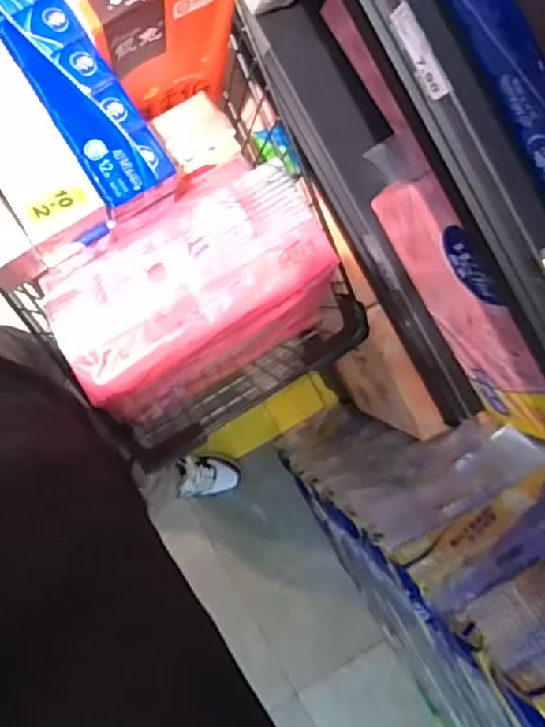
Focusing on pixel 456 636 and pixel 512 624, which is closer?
pixel 512 624

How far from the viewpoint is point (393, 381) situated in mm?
1059

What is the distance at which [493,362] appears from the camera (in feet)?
2.944

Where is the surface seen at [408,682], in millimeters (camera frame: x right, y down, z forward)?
(295, 721, 1579)

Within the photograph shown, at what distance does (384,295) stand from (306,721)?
110.3 cm

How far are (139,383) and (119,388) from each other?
20mm

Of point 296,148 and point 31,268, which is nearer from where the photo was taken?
point 31,268

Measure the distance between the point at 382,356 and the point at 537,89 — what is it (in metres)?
0.524

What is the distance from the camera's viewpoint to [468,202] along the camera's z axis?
638 millimetres

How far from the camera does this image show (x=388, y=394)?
111.0 cm

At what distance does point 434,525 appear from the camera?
835mm

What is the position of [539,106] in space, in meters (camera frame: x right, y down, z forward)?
(0.237, -0.236, 0.582)

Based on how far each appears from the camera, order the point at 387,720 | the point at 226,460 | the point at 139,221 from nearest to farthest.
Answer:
1. the point at 139,221
2. the point at 226,460
3. the point at 387,720

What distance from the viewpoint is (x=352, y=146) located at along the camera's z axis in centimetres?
93.9

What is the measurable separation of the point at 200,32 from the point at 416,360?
0.594 m

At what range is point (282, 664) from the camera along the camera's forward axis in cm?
151.4

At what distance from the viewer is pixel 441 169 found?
0.638m

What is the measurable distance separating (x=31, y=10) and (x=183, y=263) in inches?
11.29

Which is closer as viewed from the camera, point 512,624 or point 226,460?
point 512,624

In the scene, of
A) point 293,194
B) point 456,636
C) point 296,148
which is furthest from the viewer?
point 296,148

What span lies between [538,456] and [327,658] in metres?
0.905

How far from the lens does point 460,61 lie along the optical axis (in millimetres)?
620

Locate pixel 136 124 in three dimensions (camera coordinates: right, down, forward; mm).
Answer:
(-128, -227, 551)
